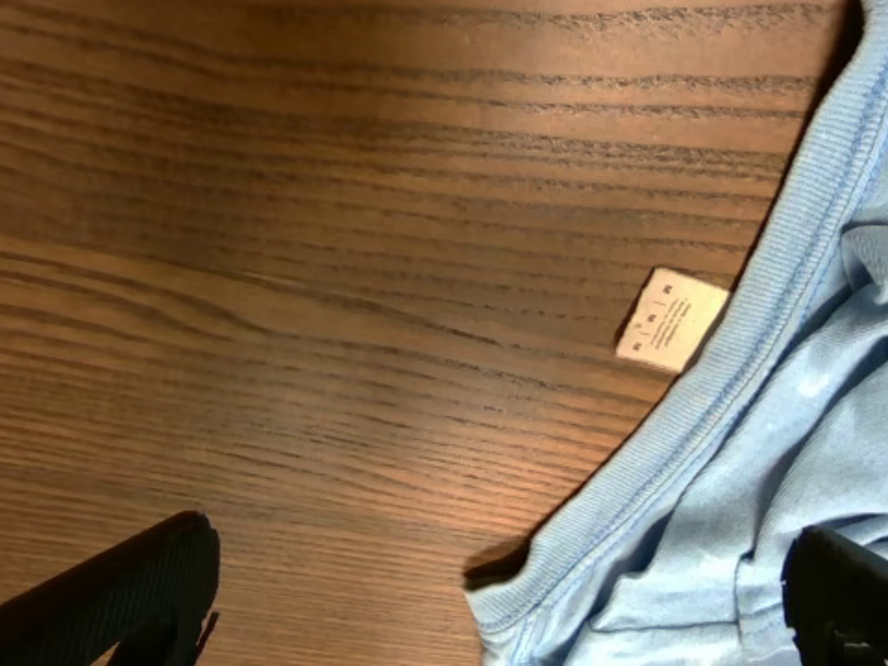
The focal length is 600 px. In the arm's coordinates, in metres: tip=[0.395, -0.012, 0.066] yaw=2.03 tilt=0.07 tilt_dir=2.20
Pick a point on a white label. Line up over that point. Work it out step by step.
White label: at (681, 304)
Spot straight below the gripper: (482, 341)
Error right in the image ~ 0.053 m
Error up in the image ~ 0.011 m
Image right, in the arm's axes = (cos(yaw), sin(yaw)) = (cos(2.03), sin(2.03)) = (-0.443, 0.896)
Image up, in the arm's axes = (-sin(yaw), cos(yaw)) = (-0.896, -0.443)
Move = error right * image right + error up * image up = 0.053 * (-0.443, 0.896) + 0.011 * (-0.896, -0.443) = (-0.033, 0.043) m
Target = tip + move = (0.395, -0.012) + (-0.033, 0.043) = (0.362, 0.031) m
Distance to move = sqrt((-0.033)**2 + 0.043**2) = 0.054 m
Lined up before the move (within 0.02 m)? 0.054 >= 0.02, so no
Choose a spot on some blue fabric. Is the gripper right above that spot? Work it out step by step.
Blue fabric: at (879, 409)
Spot straight below the gripper: (482, 341)
Error right in the image ~ 0.108 m
Error up in the image ~ -0.017 m
Image right, in the arm's axes = (cos(yaw), sin(yaw)) = (cos(2.03), sin(2.03)) = (-0.443, 0.896)
Image up, in the arm's axes = (-sin(yaw), cos(yaw)) = (-0.896, -0.443)
Move = error right * image right + error up * image up = 0.108 * (-0.443, 0.896) + (-0.017) * (-0.896, -0.443) = (-0.033, 0.104) m
Target = tip + move = (0.395, -0.012) + (-0.033, 0.104) = (0.362, 0.092) m
Distance to move = sqrt((-0.033)**2 + 0.104**2) = 0.109 m
Lined up (within 0.02 m)? 0.109 >= 0.02, so no
